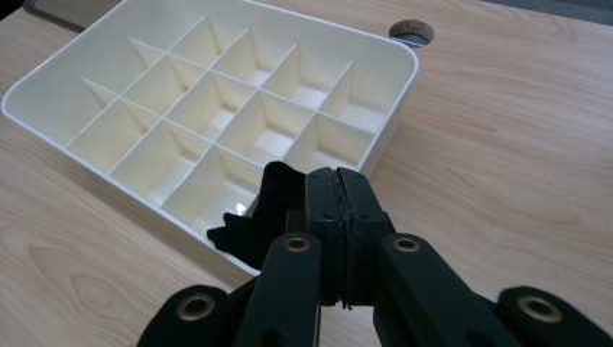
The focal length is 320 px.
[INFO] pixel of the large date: Not in frame.
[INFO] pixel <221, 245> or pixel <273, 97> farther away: pixel <273, 97>
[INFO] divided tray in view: Yep.
